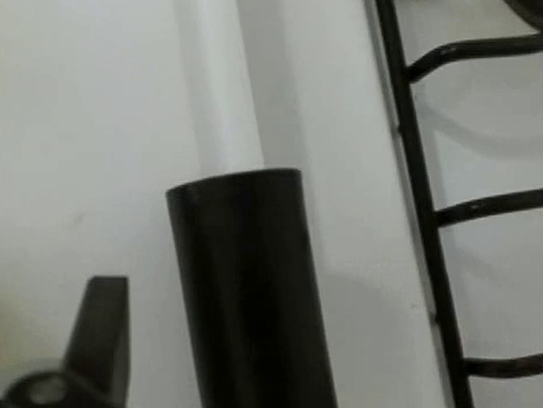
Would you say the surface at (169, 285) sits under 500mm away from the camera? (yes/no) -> yes
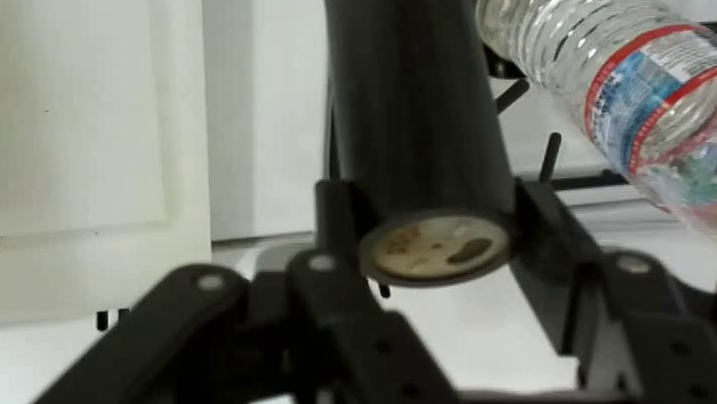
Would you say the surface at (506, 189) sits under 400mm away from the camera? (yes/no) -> yes
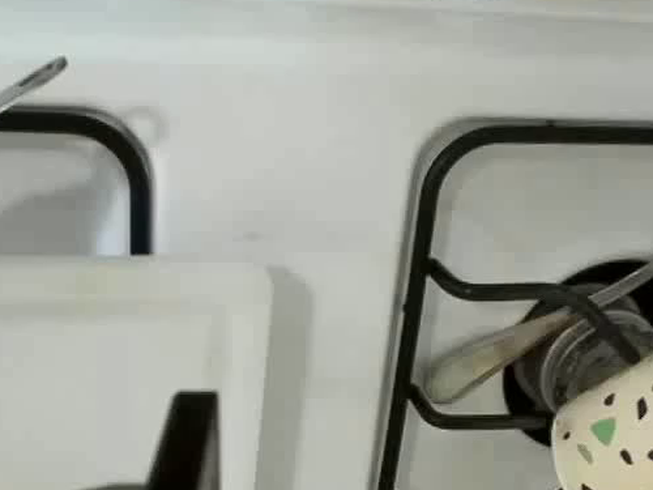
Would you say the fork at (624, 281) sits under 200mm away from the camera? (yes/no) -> no
